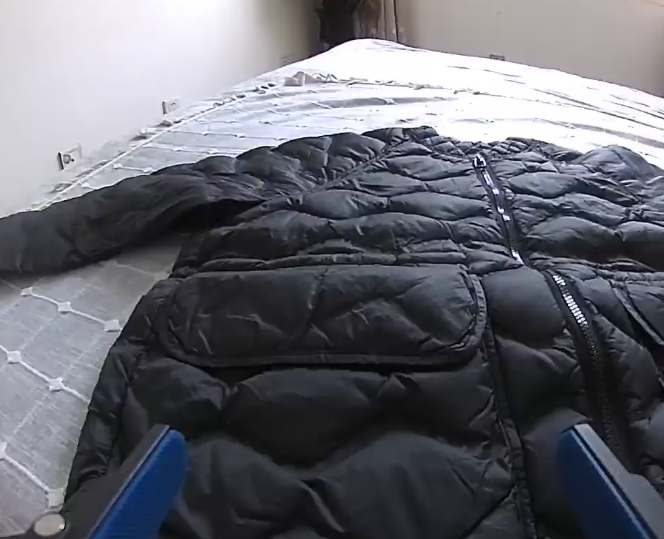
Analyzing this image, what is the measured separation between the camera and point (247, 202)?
0.439 m

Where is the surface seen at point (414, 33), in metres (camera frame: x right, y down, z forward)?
(0.448, -1.395, 2.285)

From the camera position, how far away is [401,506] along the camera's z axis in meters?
0.177

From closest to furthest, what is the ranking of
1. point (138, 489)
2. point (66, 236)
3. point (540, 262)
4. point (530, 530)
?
point (138, 489), point (530, 530), point (540, 262), point (66, 236)

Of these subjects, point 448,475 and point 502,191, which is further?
point 502,191

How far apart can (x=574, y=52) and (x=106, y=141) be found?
2.340 meters

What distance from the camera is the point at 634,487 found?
0.219ft

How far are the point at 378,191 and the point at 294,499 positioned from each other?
1.176 ft

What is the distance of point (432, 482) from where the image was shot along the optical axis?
185 millimetres

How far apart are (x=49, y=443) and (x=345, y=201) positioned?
0.348m

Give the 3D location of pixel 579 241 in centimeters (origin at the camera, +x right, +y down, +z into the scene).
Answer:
(23.9, -3.2, 38.0)

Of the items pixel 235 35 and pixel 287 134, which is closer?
pixel 287 134

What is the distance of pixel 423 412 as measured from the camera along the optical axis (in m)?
0.220

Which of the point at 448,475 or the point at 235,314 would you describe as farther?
the point at 235,314

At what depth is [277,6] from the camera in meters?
2.078

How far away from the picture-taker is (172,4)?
151.5cm

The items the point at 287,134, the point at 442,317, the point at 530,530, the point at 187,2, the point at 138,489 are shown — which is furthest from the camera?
the point at 187,2

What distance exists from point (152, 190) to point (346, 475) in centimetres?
40.5

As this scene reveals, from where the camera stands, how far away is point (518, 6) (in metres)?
1.966

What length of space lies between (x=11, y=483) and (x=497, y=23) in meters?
2.658

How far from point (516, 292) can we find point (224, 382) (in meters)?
0.198

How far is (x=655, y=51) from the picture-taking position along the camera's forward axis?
172.5 centimetres

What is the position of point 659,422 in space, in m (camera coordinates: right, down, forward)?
(0.178, 0.080, 0.179)
